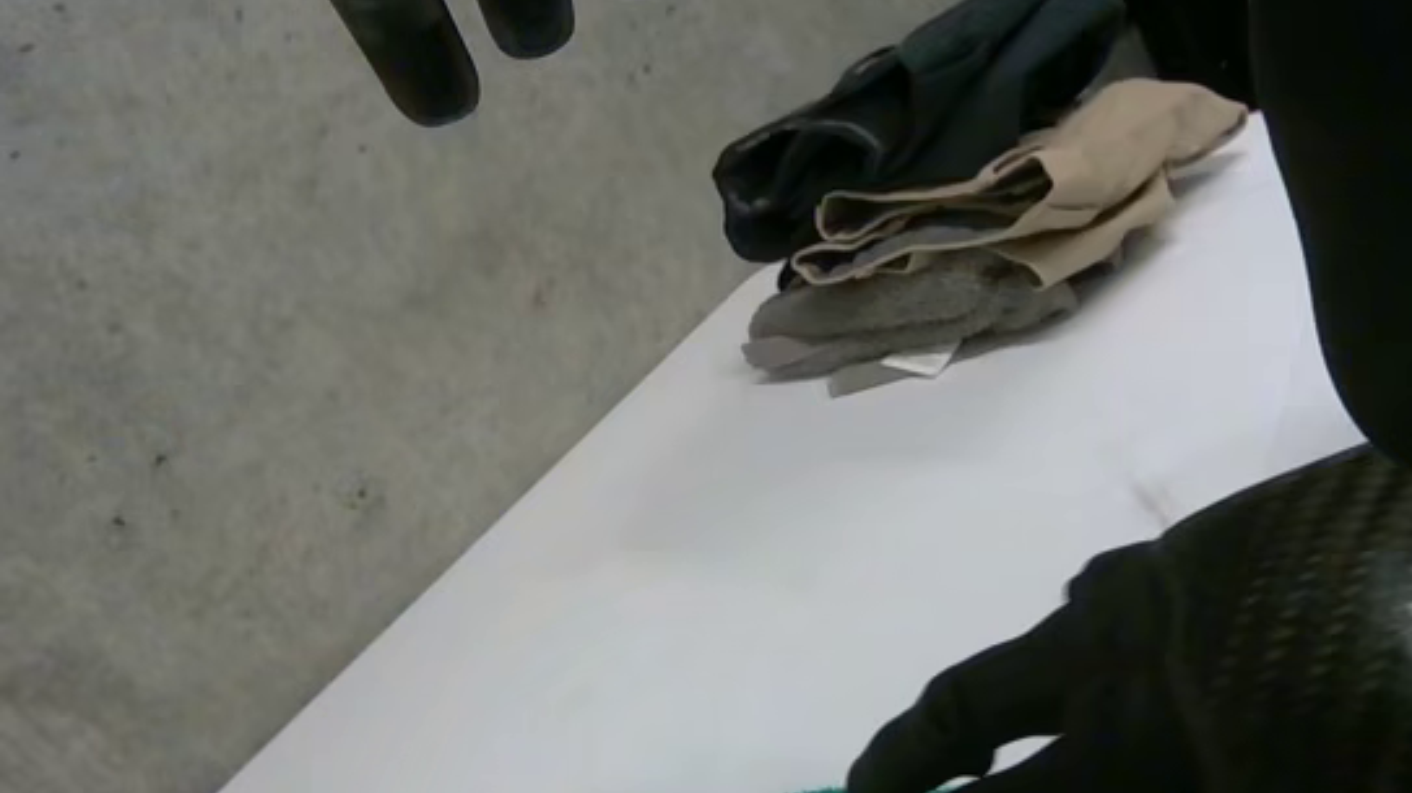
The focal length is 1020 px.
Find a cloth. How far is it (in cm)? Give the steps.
Position in the image: (997, 68)
Opposite edges: (902, 42), (981, 164)
Apparent span = sqrt((981 - 902)**2 + (164 - 42)**2) = 145 px
Actual span ~ 7.7 cm
Distance = focal length * actual span / apparent span = 1020 * 7.7 / 145 = 54.2 cm
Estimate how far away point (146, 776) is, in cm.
55.0
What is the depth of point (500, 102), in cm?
79.0
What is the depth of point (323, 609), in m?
0.63
